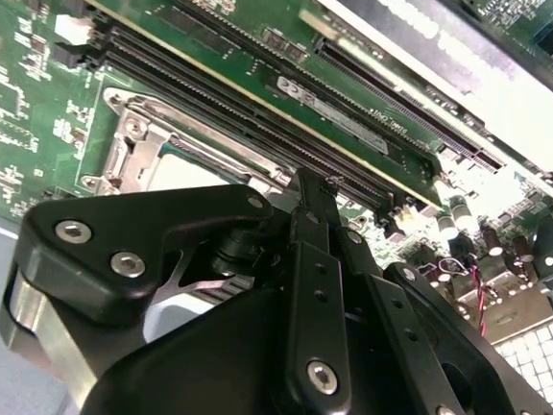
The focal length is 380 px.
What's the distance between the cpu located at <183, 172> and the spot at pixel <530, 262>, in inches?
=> It's about 6.9 inches.
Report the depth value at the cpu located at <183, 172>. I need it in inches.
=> 6.8 inches from the camera.
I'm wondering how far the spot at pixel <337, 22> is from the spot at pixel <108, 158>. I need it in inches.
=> About 5.6 inches, straight-line.
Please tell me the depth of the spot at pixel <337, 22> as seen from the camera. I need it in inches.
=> 2.6 inches from the camera.
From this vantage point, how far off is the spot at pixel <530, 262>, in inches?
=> 7.3 inches.
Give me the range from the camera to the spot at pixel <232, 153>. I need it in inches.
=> 6.8 inches.
